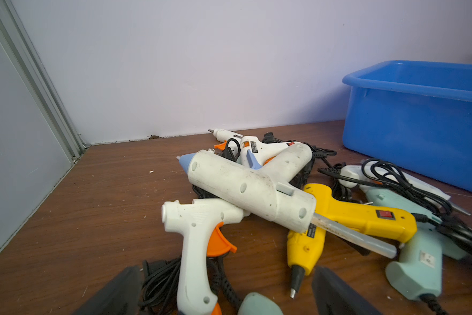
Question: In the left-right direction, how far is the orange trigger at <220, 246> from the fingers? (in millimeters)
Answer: Left 3 millimetres

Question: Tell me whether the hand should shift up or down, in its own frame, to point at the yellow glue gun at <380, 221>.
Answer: Down

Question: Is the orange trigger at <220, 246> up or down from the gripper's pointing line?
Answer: Down

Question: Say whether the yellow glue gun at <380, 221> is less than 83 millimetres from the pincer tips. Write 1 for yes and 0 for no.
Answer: 0

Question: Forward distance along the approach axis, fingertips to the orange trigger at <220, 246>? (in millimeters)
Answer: 61 millimetres

